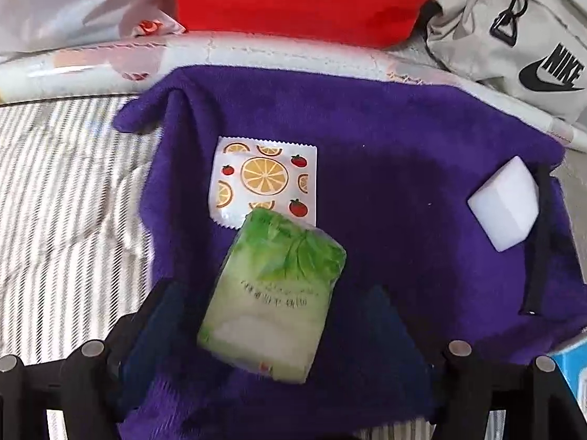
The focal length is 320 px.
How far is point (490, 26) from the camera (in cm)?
23.6
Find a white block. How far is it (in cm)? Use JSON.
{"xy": [504, 206], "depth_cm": 19.3}
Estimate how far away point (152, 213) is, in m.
0.147
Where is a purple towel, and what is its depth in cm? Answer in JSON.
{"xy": [402, 156], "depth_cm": 23.0}
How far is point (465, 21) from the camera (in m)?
0.250
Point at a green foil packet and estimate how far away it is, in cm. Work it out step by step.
Pixel: (268, 307)
Opposite edges: (218, 276), (327, 314)
Size in pixels = √((327 − 218)² + (314 − 276)²) = 115 px
Real size ≈ 5.5 cm
Depth = focal length × real size ÷ size in pixels = 320 × 5.5 ÷ 115 = 15.3 cm
